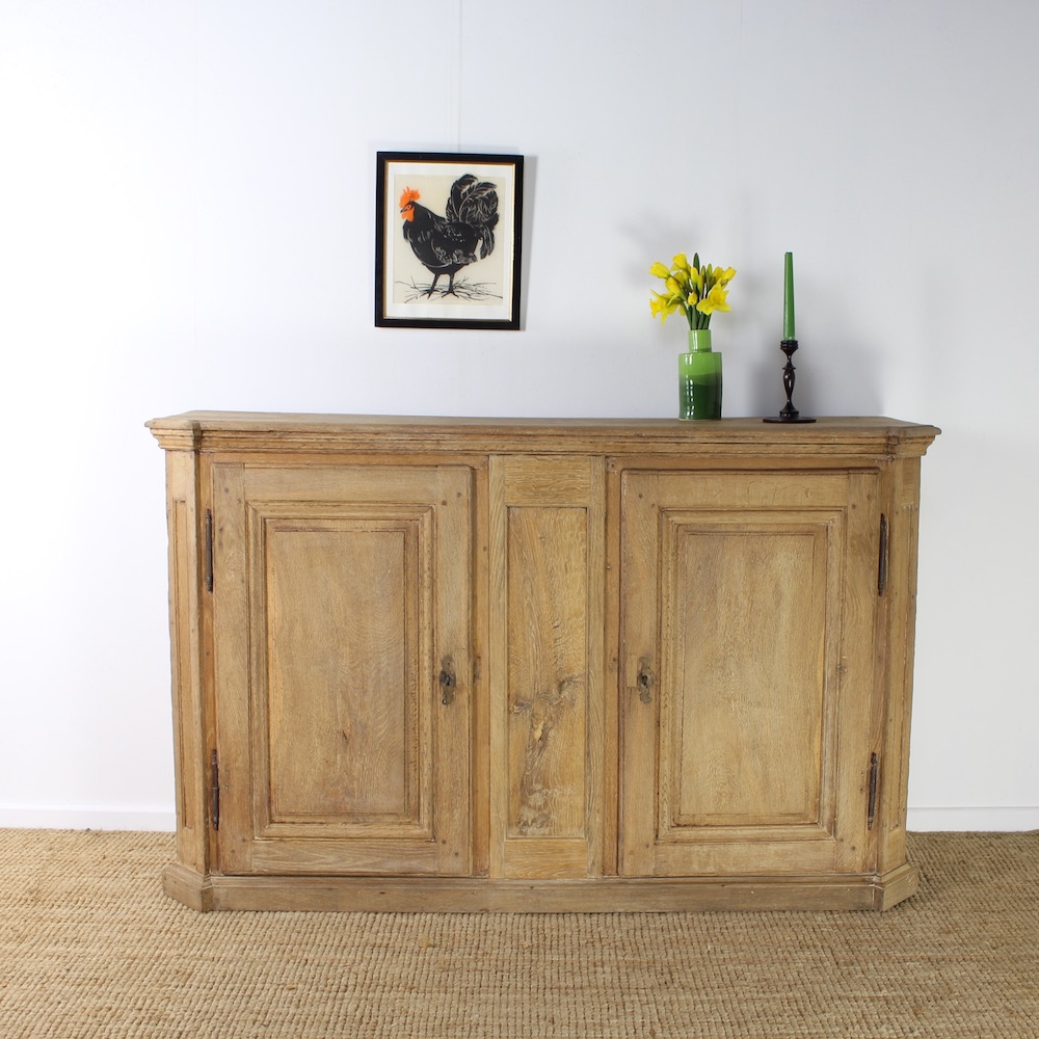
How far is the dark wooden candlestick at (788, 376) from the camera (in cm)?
269.7
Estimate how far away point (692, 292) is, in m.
2.701
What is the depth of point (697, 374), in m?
2.680
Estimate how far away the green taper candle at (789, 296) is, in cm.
265.2
